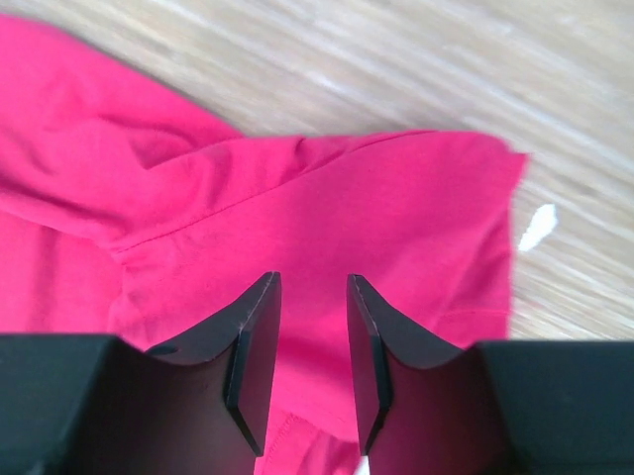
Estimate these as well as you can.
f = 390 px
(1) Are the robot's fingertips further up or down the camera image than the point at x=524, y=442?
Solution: up
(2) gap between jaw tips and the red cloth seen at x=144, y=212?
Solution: roughly 0.111 meters
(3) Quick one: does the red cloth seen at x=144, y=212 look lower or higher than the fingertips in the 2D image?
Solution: higher
